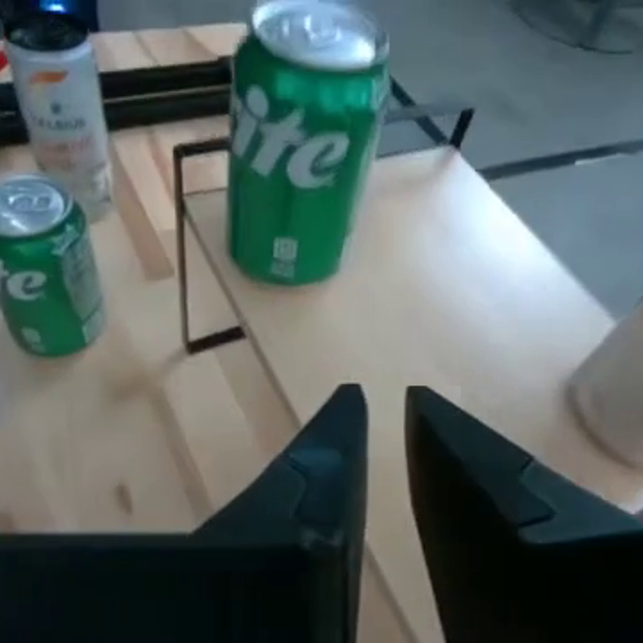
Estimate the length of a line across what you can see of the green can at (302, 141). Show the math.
Actual span ≈ 6.1 cm
Edge pixels: (231, 139), (376, 144)
Span in the image = √((376 − 231)² + (144 − 139)²) = 145 px
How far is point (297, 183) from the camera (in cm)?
24.4
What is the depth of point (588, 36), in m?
2.92
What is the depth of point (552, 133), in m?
2.36
